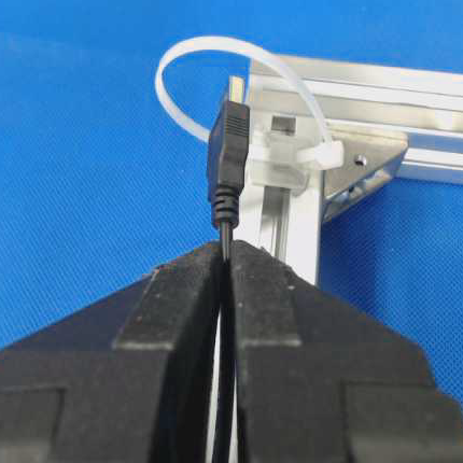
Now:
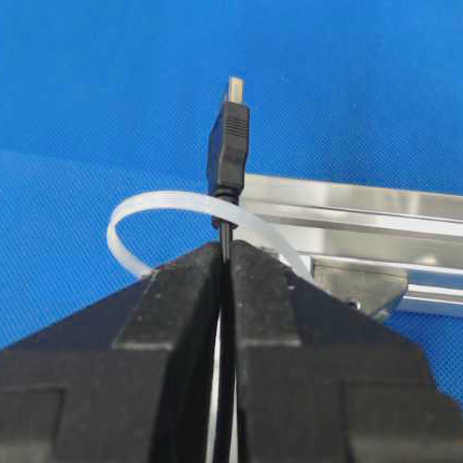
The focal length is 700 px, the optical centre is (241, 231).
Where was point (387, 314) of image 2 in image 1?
[387, 176]
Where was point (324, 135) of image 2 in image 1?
[333, 32]
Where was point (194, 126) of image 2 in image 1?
[214, 23]
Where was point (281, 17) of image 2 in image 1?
out of view
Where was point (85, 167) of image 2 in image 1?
[116, 58]
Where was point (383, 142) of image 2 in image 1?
[387, 39]
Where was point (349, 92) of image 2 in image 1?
out of view
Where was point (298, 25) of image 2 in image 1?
out of view
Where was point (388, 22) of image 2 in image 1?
out of view
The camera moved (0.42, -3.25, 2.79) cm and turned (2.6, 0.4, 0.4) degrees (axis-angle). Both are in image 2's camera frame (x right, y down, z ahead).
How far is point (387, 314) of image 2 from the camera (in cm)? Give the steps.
Same point in image 1: (387, 176)
Lens distortion: small
Without the rotation = (387, 176) rotated by (-2.6, -0.4, -0.4) degrees = (381, 207)
Disparity in y = 207 - 314 = -107 px
Pixels from centre = 207 - 231 = -24 px
Depth = (focal length * move down - pixels from centre * move ahead) / disparity = (700 * (-3.25) - (-24) * 2.79) / (-107) = (-2275 - (-66.96)) / (-107) = -2208.04 / (-107) = 20.6 cm
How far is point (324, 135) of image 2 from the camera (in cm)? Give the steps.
Same point in image 1: (333, 32)
Lens distortion: small
Without the rotation = (333, 32) rotated by (-2.6, -0.4, -0.4) degrees = (326, 65)
Disparity in y = 65 - 135 = -70 px
Pixels from centre = 65 - 231 = -166 px
Depth = (focal length * move down - pixels from centre * move ahead) / disparity = (700 * (-3.25) - (-166) * 2.79) / (-70) = (-2275 - (-463.14)) / (-70) = -1811.86 / (-70) = 25.9 cm
